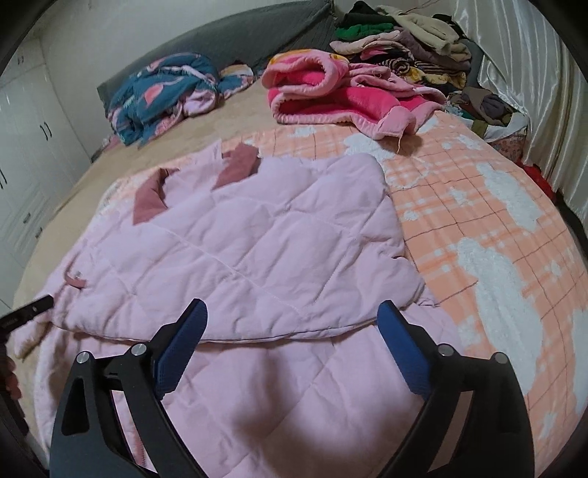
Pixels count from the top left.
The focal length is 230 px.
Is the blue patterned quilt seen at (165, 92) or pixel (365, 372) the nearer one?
Pixel (365, 372) sits closer.

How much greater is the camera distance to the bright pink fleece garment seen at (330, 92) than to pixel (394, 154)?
Approximately 122 mm.

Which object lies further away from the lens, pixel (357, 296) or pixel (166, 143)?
It's pixel (166, 143).

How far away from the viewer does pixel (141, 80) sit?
Depth: 747 mm.

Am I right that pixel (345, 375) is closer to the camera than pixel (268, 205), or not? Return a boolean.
true

